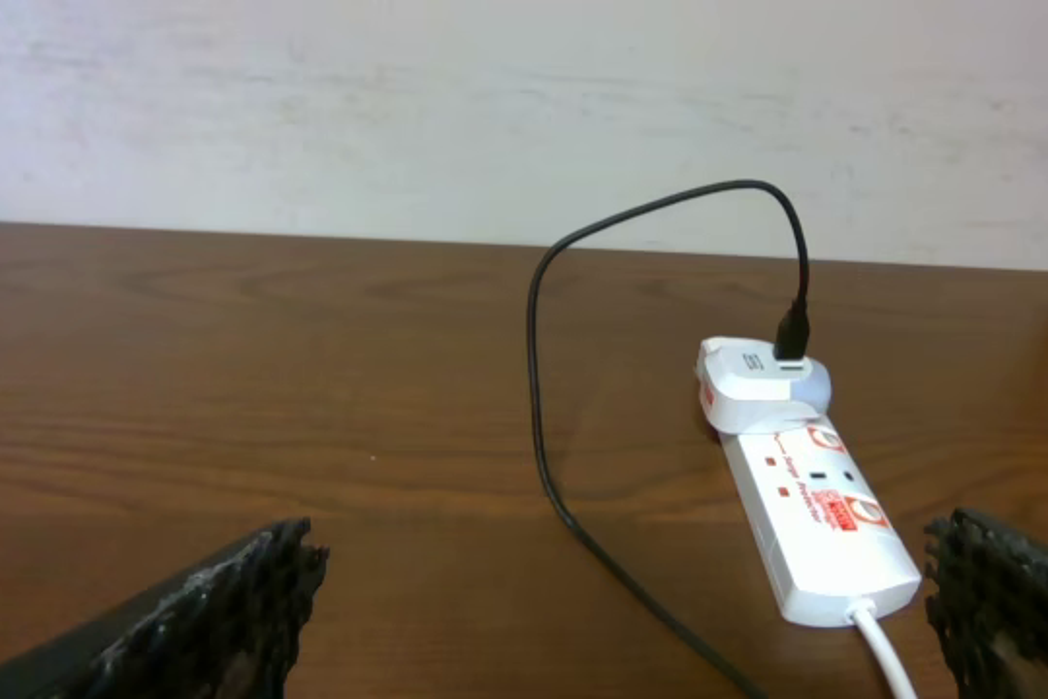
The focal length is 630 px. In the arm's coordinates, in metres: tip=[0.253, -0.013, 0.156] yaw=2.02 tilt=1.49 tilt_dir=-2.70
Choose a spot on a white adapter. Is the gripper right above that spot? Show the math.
White adapter: pixel (839, 564)
Spot straight below the gripper: below the image
Offset right in the image ≈ 0.109 m
Offset up in the image ≈ 0.126 m
Image right, in the arm's axes = (cos(yaw), sin(yaw)) = (cos(2.02), sin(2.02)) = (-0.434, 0.901)
Image up, in the arm's axes = (-sin(yaw), cos(yaw)) = (-0.901, -0.434)
Move = offset right * image right + offset up * image up = 0.109 * (-0.434, 0.901) + 0.126 * (-0.901, -0.434) = (-0.161, 0.044) m
Target = tip + move = (0.253, -0.013) + (-0.161, 0.044) = (0.092, 0.031) m
Distance to move = sqrt((-0.161)^2 + 0.044^2) = 0.167 m
Lined up (within 0.02 m)? 0.167 >= 0.02, so no
